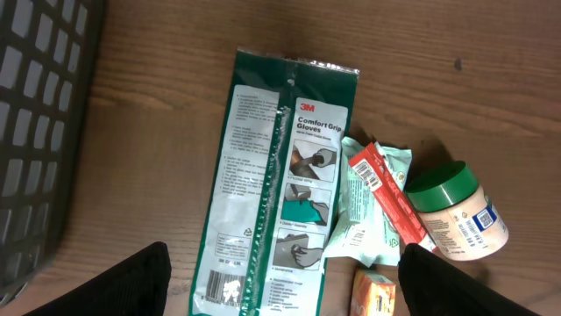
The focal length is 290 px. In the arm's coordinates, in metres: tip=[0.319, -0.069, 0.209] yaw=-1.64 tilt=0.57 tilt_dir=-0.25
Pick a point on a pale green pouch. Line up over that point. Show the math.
Pale green pouch: pixel (365, 237)
Spot straight below the gripper: (258, 211)
Error right in the image: about 0.107 m
Error up in the image: about -0.023 m
Image right, in the arm's axes = (cos(yaw), sin(yaw)) = (cos(-1.64), sin(-1.64)) = (-0.069, -0.998)
Image up, in the arm's axes = (-sin(yaw), cos(yaw)) = (0.998, -0.069)
Move = error right * image right + error up * image up = 0.107 * (-0.069, -0.998) + (-0.023) * (0.998, -0.069) = (-0.030, -0.105) m
Goal = tip + move = (0.319, -0.069) + (-0.030, -0.105) = (0.289, -0.174) m
Length of the move = sqrt((-0.030)^2 + (-0.105)^2) = 0.109 m
Lined up already (within 0.02 m)? 0.109 >= 0.02, so no
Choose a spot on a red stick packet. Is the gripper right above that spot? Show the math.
Red stick packet: pixel (366, 162)
Spot straight below the gripper: (258, 211)
Error right in the image: about 0.107 m
Error up in the image: about 0.052 m
Image right, in the arm's axes = (cos(yaw), sin(yaw)) = (cos(-1.64), sin(-1.64)) = (-0.069, -0.998)
Image up, in the arm's axes = (-sin(yaw), cos(yaw)) = (0.998, -0.069)
Move = error right * image right + error up * image up = 0.107 * (-0.069, -0.998) + 0.052 * (0.998, -0.069) = (0.045, -0.110) m
Goal = tip + move = (0.319, -0.069) + (0.045, -0.110) = (0.364, -0.179) m
Length of the move = sqrt(0.045^2 + (-0.110)^2) = 0.119 m
Lined up (within 0.02 m)? 0.119 >= 0.02, so no
